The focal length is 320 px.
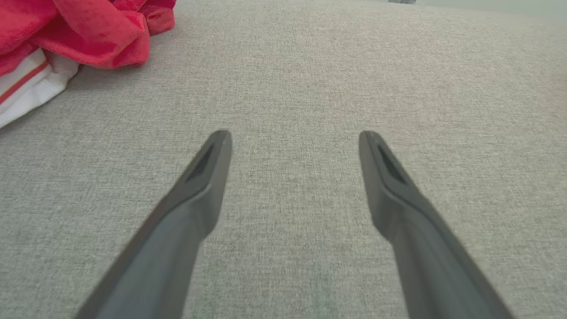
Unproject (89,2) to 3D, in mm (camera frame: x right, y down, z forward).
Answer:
(-108, -87, 168)

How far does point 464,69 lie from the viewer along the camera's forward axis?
0.821 ft

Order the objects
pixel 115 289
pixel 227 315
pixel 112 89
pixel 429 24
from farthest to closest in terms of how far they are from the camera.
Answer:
pixel 429 24
pixel 112 89
pixel 227 315
pixel 115 289

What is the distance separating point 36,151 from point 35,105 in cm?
3.4

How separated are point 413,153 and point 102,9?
198mm

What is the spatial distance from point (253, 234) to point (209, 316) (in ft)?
0.12

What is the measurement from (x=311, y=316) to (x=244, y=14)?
25.5cm

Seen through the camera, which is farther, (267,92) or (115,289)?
(267,92)

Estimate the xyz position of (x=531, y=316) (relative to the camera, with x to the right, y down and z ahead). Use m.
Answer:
(0.107, 0.068, 0.142)

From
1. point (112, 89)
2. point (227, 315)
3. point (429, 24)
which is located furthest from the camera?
point (429, 24)

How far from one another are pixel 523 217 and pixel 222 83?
0.634 feet

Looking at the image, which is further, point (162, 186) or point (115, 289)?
point (162, 186)

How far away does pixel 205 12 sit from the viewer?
0.28 metres

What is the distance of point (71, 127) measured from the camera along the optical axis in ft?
0.61

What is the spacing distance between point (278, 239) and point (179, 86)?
125 mm

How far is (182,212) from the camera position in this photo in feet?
0.26

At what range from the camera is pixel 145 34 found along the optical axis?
21.1 cm

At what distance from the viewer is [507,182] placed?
182 millimetres

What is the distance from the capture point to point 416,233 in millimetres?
75

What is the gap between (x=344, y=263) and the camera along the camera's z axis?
150 millimetres

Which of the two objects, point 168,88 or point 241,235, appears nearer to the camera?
point 241,235

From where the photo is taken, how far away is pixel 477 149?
19.6cm

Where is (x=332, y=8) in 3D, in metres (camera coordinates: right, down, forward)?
(0.050, -0.151, 0.310)
